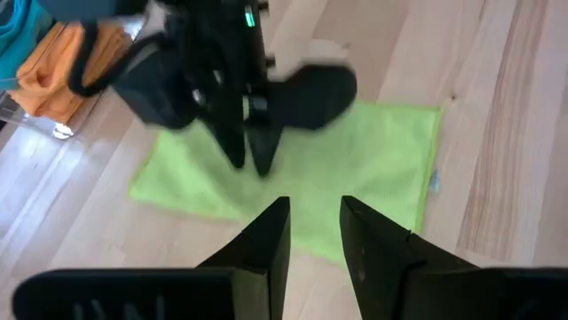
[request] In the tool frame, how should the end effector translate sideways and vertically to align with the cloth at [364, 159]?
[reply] 0.060 meters right, 0.031 meters down
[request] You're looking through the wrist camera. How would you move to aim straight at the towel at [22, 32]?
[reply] 0.317 meters left, 0.085 meters up
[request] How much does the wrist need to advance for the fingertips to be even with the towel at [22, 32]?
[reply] 0.265 meters
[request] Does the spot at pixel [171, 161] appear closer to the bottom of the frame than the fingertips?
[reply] no
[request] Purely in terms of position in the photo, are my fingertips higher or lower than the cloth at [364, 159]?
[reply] lower
